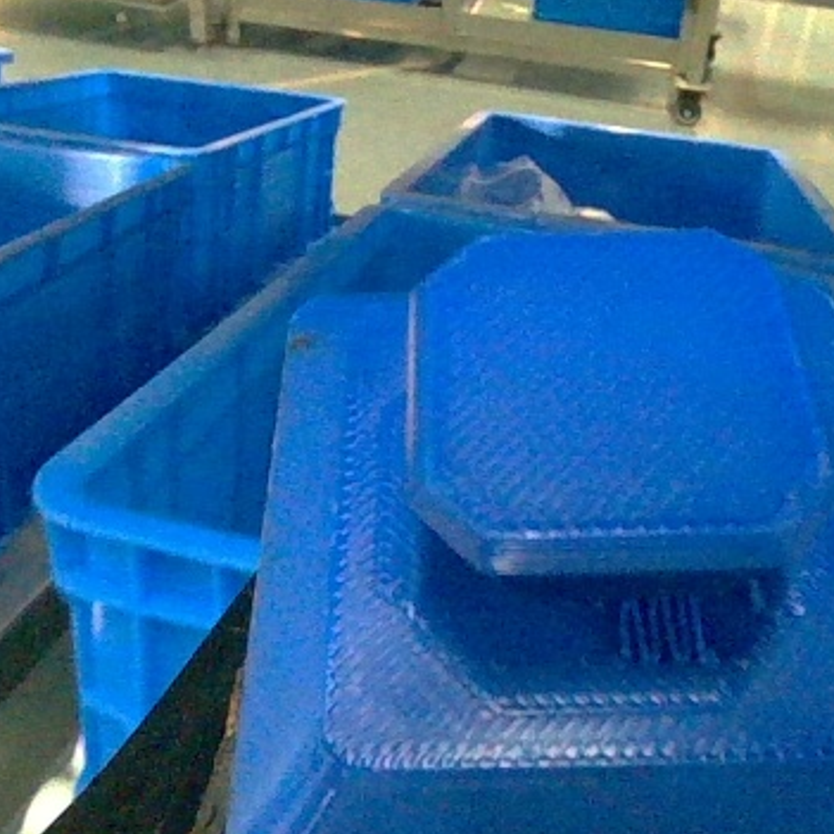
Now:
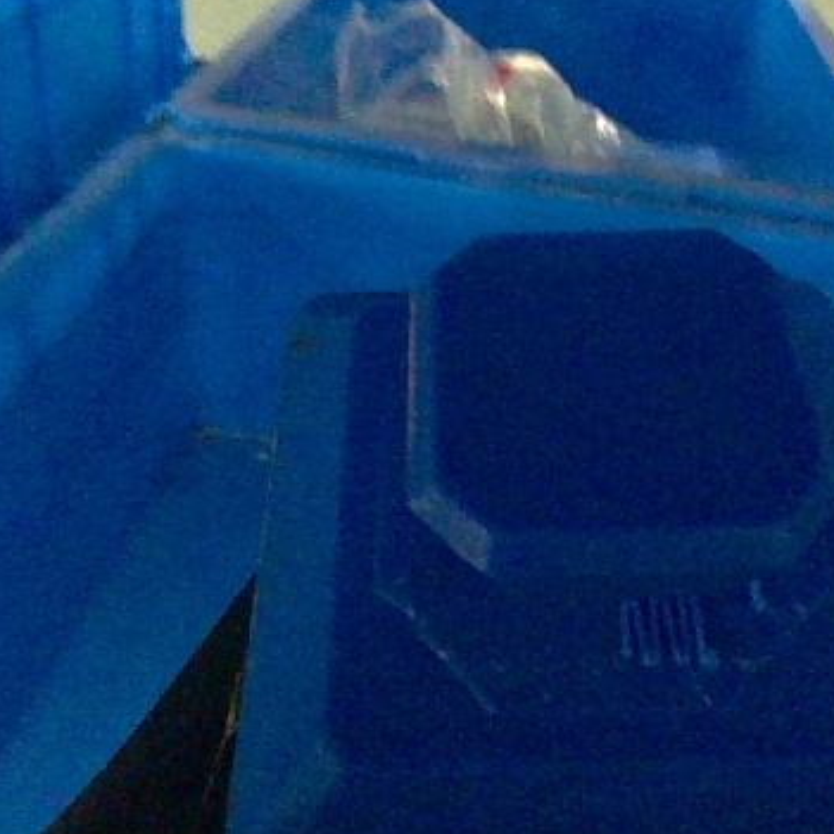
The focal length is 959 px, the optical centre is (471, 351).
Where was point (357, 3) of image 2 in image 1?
[472, 165]
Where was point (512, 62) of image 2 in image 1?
[581, 212]
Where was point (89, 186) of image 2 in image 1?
[349, 221]
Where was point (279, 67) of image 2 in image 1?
[434, 188]
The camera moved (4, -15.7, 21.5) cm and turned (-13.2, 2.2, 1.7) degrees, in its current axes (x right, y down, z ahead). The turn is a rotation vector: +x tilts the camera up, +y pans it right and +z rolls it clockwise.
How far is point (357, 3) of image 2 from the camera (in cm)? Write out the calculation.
Same point in image 1: (472, 165)
Lens distortion: small
With the camera's turn undone = (472, 165) rotated by (13.2, -2.2, -1.7) degrees = (424, -79)
Parallax in y = -79 - 3 = -82 px
Pixels from centre = -79 - 351 = -430 px
Depth = (focal length · move down - pixels from centre · move ahead) / parallax = (959 · (-15.7) - (-430) · 21.5) / (-82) = (-15056.3 - (-9245)) / (-82) = -5811.3 / (-82) = 70.9 cm
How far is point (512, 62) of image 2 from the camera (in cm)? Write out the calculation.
Same point in image 1: (581, 212)
Lens distortion: small
With the camera's turn undone = (581, 212) rotated by (13.2, -2.2, -1.7) degrees = (542, -28)
Parallax in y = -28 - 62 = -90 px
Pixels from centre = -28 - 351 = -379 px
Depth = (focal length · move down - pixels from centre · move ahead) / parallax = (959 · (-15.7) - (-379) · 21.5) / (-90) = (-15056.3 - (-8148.5)) / (-90) = -6907.8 / (-90) = 76.8 cm
